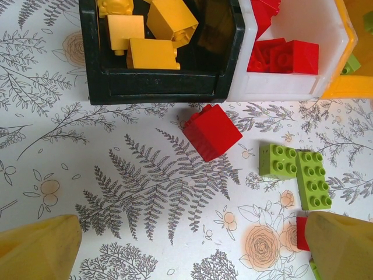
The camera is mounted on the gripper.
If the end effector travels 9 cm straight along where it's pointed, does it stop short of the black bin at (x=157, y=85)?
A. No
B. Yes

B.

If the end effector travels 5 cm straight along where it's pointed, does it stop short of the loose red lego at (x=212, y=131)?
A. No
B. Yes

B.

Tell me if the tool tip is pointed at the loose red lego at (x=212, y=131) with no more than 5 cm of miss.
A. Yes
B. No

A.

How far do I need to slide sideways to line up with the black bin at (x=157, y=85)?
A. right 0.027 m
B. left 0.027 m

B.

